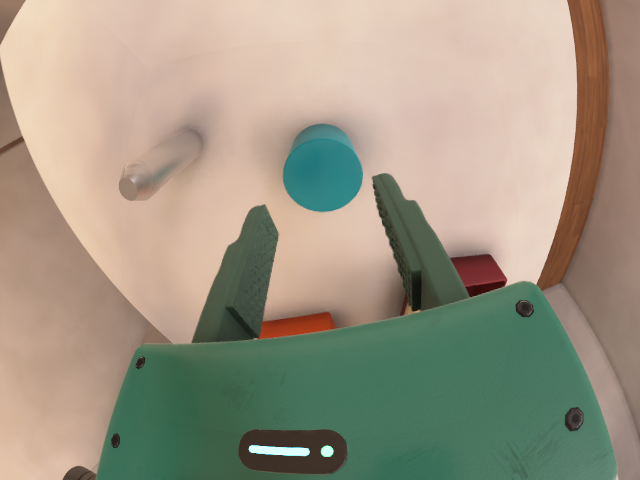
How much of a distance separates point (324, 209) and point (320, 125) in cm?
7.1

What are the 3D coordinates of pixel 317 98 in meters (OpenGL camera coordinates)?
(-0.002, 0.116, -0.186)

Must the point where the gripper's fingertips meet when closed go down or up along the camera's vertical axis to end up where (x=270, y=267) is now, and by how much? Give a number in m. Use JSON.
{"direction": "down", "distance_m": 0.037}

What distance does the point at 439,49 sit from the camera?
0.504 ft

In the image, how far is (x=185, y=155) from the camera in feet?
0.577

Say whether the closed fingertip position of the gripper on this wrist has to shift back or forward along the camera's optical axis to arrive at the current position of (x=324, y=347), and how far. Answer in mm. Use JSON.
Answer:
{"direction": "back", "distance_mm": 98}

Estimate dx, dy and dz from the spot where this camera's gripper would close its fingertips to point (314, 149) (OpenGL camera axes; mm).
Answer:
(-5, 36, -15)

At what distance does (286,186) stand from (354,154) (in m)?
0.052

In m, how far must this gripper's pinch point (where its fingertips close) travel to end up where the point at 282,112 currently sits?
0.102

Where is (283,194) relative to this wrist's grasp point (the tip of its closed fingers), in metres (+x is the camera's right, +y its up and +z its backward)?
(-0.036, 0.021, -0.096)

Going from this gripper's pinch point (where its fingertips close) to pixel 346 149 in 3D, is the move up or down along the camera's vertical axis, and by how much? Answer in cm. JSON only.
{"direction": "up", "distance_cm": 3.6}

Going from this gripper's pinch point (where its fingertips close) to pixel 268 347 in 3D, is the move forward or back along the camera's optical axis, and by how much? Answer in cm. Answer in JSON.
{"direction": "back", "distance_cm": 9.5}

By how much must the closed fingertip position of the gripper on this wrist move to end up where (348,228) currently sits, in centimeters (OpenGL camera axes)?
(2.9, -1.1, -12.0)

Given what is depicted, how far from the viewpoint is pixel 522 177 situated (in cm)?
21.9

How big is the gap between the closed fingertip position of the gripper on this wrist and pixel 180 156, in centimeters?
11.9

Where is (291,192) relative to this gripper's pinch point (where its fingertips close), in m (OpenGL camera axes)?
(-0.022, 0.011, -0.034)

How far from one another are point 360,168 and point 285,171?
51mm

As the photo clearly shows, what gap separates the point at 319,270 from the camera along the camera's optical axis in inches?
11.82

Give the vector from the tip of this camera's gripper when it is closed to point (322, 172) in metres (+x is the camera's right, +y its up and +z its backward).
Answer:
(0.000, 0.023, -0.025)

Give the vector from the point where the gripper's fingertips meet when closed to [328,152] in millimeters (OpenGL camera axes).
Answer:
(4, 34, -16)
